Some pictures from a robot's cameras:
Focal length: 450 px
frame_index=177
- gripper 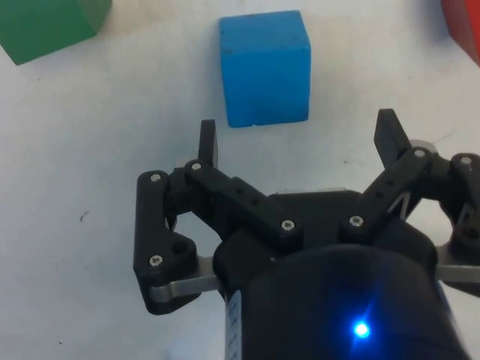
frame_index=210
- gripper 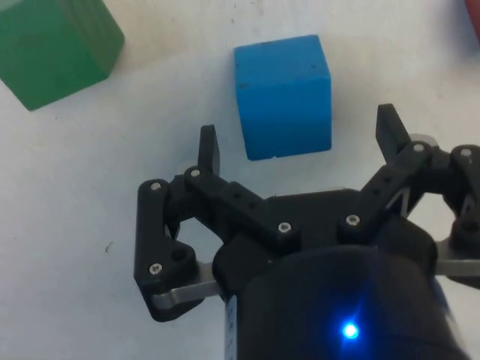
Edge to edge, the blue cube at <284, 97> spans 0.05 metres.
